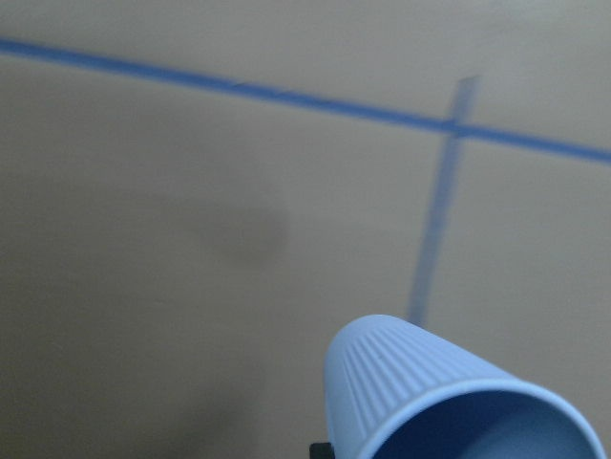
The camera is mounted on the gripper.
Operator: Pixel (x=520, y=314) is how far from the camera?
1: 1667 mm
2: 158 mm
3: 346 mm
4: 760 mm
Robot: 3
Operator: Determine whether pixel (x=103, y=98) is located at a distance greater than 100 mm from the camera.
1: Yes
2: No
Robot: 1
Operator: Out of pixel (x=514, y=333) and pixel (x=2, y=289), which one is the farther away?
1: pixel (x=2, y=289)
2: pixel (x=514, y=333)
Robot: 2
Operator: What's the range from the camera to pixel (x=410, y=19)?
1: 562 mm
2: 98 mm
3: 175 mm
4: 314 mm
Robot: 4
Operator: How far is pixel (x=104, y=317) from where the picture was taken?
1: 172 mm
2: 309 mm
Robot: 2
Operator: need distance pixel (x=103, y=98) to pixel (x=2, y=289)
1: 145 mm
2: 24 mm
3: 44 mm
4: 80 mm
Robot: 1
